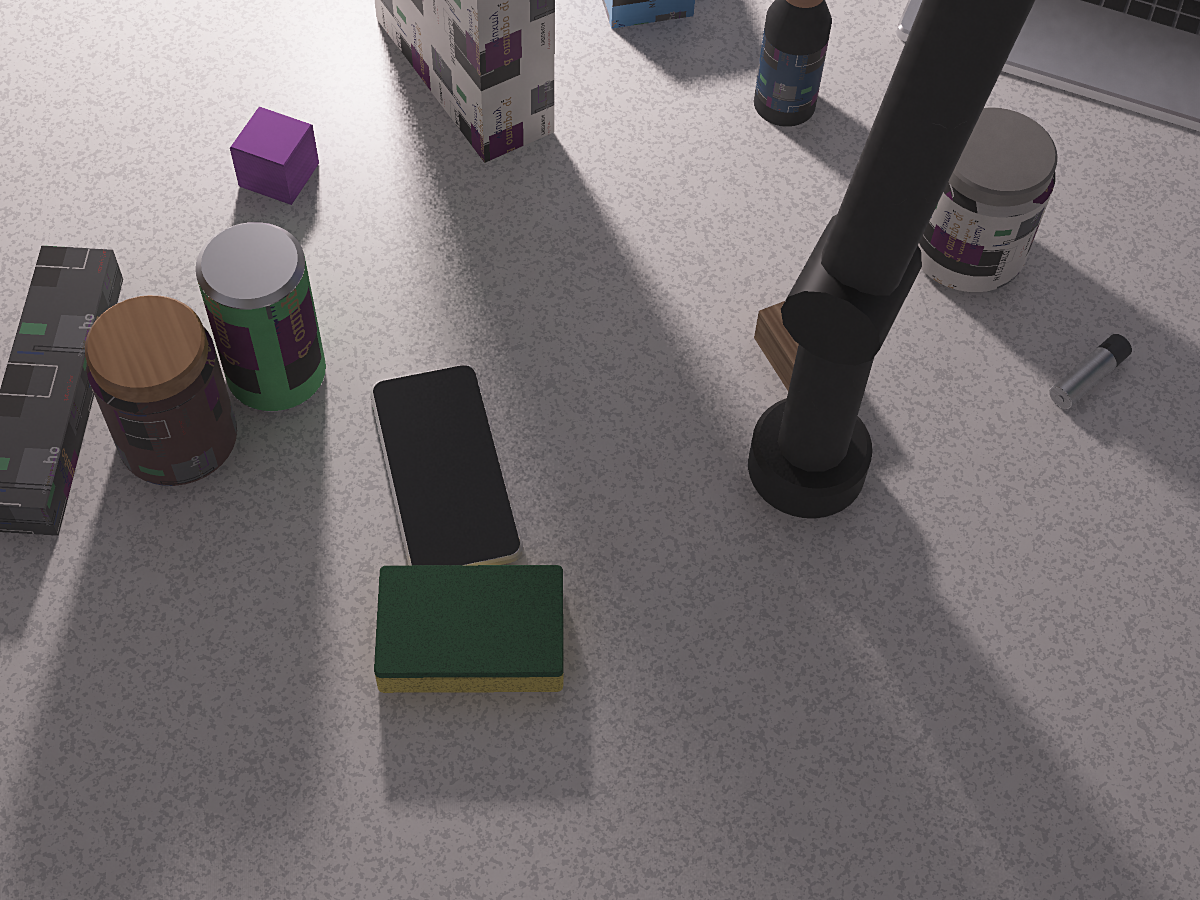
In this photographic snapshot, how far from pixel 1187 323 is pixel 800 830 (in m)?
0.466

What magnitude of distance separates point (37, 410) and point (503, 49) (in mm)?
388

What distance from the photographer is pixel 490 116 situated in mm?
1197

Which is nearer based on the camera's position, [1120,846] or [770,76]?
[1120,846]

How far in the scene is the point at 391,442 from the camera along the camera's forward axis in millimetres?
1099

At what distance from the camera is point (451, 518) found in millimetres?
1071

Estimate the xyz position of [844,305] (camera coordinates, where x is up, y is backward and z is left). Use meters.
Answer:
(0.077, -0.901, -0.130)

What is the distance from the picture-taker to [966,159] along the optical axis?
3.632 ft

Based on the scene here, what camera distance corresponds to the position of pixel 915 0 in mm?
1316

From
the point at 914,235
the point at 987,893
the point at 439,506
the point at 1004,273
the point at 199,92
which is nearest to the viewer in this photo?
the point at 914,235

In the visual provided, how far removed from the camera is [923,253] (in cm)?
117.5

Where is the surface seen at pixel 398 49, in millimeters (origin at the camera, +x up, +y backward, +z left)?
(304, -1291, 153)

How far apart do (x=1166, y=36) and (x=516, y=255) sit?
53.6cm

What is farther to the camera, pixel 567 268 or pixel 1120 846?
pixel 567 268

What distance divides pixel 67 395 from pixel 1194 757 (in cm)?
72.8

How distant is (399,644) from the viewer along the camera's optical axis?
1002 mm

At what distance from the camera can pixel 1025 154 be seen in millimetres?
1111
